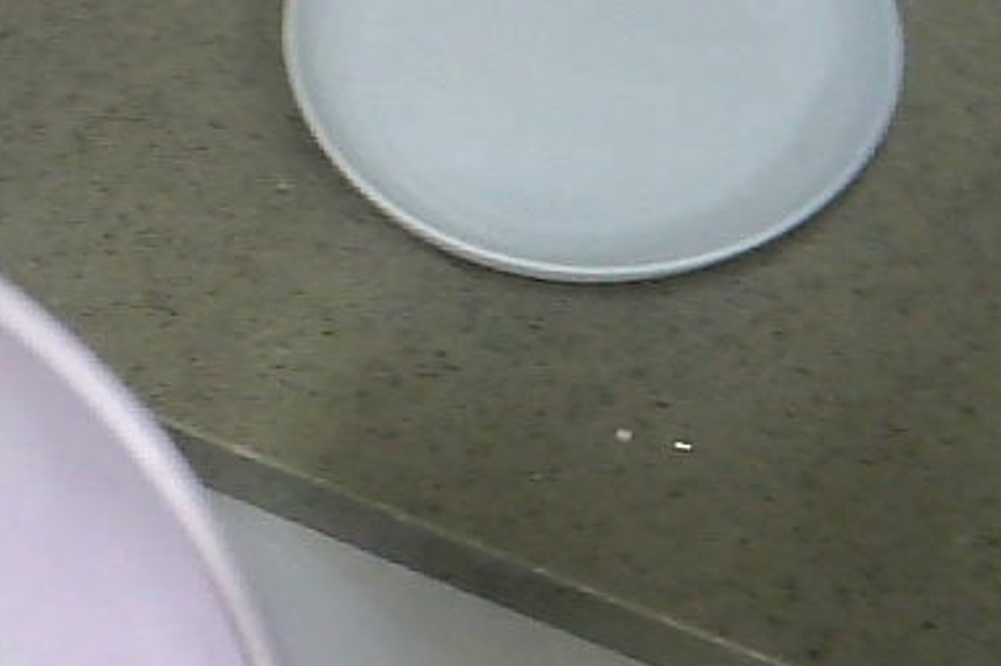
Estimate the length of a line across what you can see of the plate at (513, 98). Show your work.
Actual size ≈ 20.9 cm
Endpoints: (296, 98), (896, 98)
Size in pixels = 896 - 296 = 600 px
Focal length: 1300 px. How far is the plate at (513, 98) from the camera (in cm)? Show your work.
Depth = focal length × actual size / size in pixels = 1300 × 20.9 / 600 = 45.3 cm
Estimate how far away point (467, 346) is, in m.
0.440
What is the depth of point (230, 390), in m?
0.436
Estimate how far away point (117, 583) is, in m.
0.141
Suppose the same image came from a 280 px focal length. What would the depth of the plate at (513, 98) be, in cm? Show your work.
Depth = focal length × actual size / size in pixels = 280 × 20.9 / 600 = 9.8 cm
